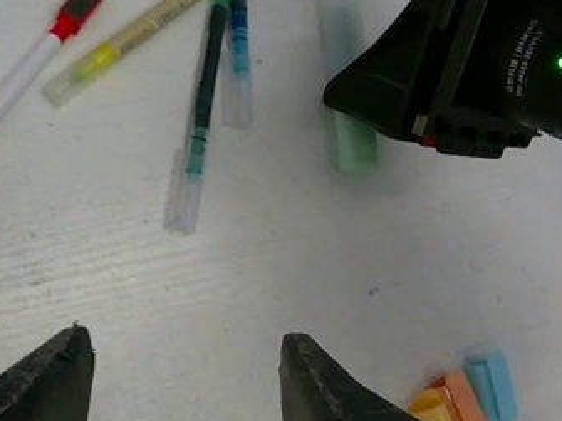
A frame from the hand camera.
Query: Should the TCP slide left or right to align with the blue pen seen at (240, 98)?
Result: right
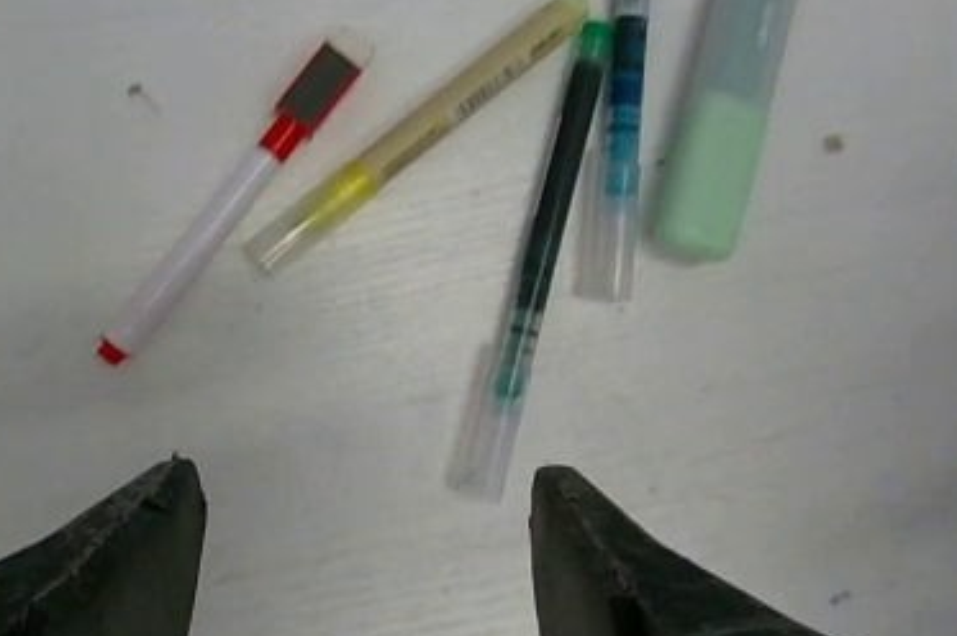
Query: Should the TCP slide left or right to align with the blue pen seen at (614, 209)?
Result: right
